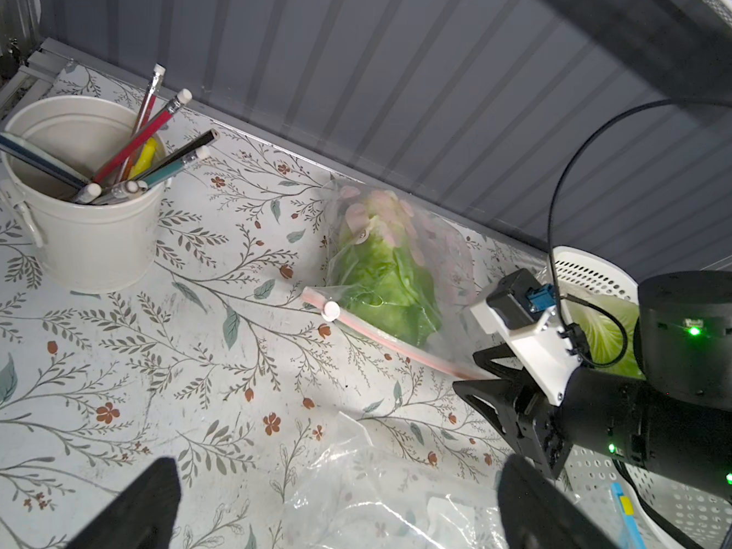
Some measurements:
Report fingertip-to-pencil cup range. [m] No need to be exact.
Answer:
0.25
